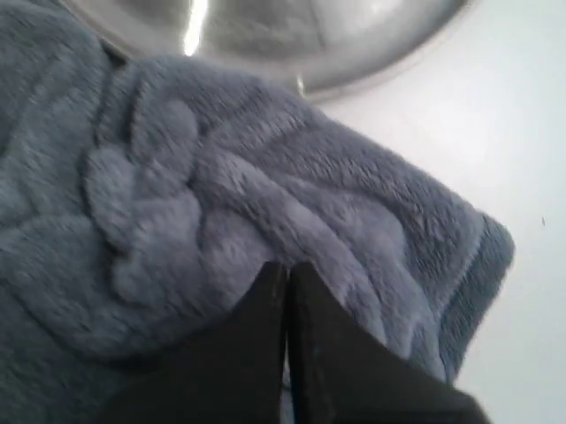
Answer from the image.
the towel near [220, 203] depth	17 cm.
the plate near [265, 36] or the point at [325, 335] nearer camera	The point at [325, 335].
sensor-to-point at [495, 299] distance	22 cm.
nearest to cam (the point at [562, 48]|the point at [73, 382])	The point at [73, 382].
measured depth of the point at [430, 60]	22 cm.
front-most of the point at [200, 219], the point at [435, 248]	The point at [200, 219].
